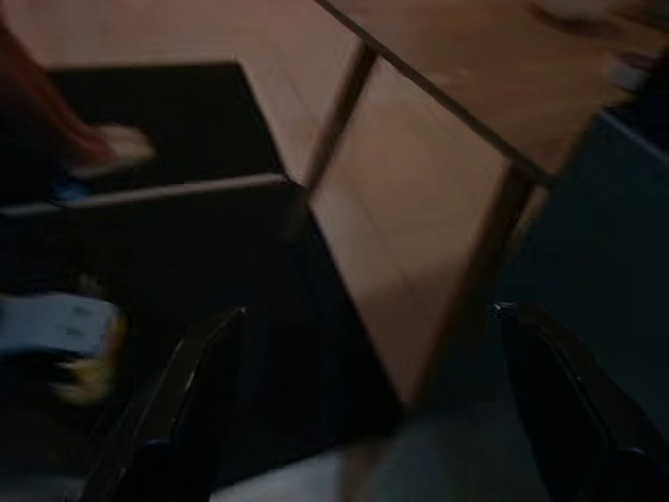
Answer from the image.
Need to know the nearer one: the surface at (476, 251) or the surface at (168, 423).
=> the surface at (168, 423)
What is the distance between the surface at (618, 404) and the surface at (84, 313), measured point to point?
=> about 0.908 m
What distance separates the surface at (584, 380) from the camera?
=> about 0.076 m
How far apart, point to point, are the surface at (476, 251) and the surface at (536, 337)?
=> about 0.519 m
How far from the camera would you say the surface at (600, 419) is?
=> about 0.069 m
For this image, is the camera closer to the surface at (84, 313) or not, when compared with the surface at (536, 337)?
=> no
